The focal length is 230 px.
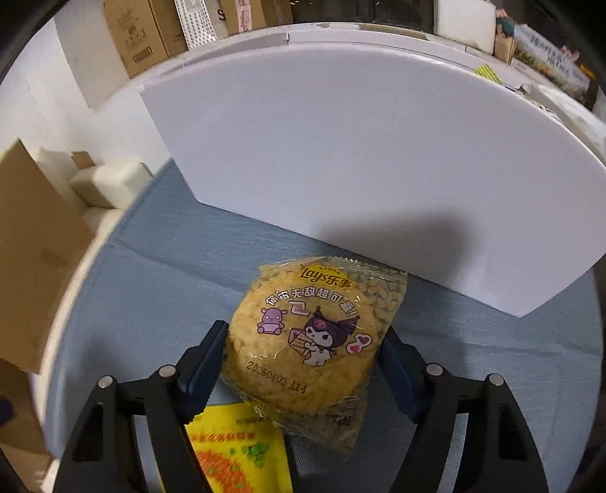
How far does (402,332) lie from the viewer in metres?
0.118

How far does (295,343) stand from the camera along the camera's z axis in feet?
0.326

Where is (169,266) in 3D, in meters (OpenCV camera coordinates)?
(-0.101, 0.003, 0.162)

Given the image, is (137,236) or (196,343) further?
(137,236)

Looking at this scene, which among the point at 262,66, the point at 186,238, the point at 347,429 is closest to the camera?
the point at 262,66

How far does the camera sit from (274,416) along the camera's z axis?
0.089m

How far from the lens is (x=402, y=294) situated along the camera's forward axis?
0.113 m

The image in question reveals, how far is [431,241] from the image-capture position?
0.336 ft

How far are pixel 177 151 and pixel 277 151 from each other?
0.301 feet

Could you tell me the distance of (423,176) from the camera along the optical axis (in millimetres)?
77

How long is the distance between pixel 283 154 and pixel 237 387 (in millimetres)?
114

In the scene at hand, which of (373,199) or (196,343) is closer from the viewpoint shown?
(373,199)

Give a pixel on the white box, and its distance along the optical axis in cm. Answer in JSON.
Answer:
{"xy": [364, 171], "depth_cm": 9.0}

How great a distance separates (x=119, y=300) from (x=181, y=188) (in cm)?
12.8

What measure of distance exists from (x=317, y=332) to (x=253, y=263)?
72 millimetres

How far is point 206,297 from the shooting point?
144 mm

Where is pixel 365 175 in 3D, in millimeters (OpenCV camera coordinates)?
(28, -37, 91)

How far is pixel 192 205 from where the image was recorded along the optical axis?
19.4 centimetres
